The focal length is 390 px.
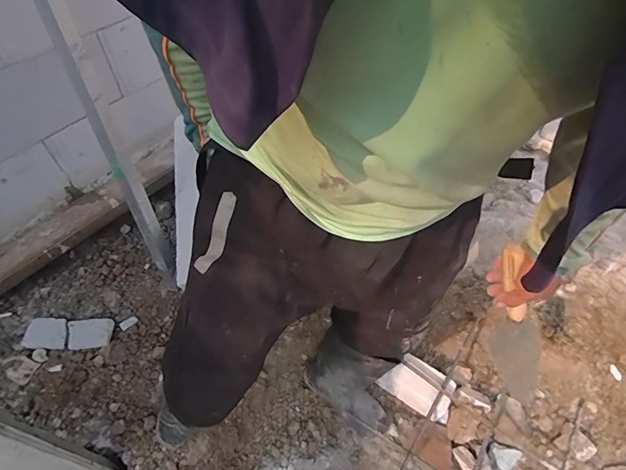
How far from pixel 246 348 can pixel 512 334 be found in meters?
0.459

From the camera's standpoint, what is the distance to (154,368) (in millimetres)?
1021

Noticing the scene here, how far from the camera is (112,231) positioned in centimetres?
128.2

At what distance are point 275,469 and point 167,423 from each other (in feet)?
1.066

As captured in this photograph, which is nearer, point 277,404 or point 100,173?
point 277,404

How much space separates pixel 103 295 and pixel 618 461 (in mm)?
1448

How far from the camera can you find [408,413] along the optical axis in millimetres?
1131

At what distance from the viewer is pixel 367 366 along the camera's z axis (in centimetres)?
87.6

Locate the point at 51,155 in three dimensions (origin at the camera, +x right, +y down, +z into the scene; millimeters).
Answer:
(-740, -225, 1116)

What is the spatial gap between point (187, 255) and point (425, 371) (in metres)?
0.723

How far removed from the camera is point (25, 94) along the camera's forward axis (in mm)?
983

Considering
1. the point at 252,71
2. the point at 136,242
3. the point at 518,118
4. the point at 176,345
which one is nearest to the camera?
the point at 252,71

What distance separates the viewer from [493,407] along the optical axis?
3.702 ft

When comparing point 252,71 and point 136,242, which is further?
point 136,242

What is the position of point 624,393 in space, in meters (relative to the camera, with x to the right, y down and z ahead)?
(0.858, 0.437, 1.089)

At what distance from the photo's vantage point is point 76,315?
3.486 feet

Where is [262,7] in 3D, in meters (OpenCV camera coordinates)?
(-0.024, -0.108, 0.188)

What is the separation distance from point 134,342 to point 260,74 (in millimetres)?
1006

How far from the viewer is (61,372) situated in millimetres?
970

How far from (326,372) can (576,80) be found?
884 millimetres

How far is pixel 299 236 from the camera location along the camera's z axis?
1.548ft

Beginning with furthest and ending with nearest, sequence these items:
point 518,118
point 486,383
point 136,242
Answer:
1. point 136,242
2. point 486,383
3. point 518,118

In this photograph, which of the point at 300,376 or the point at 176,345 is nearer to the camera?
the point at 176,345
